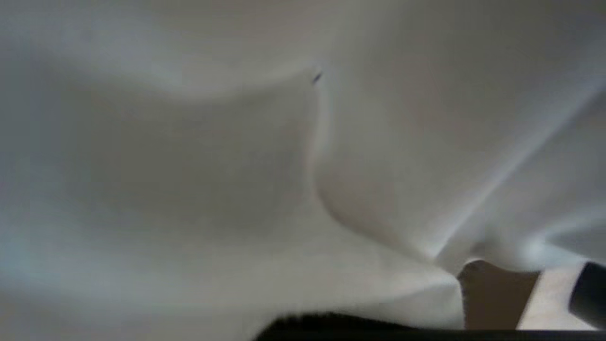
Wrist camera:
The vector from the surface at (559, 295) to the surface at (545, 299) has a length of 0.9 centimeters.
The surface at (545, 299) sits 10.6 centimeters from the camera.
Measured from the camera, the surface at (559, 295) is 11.0 centimeters away.
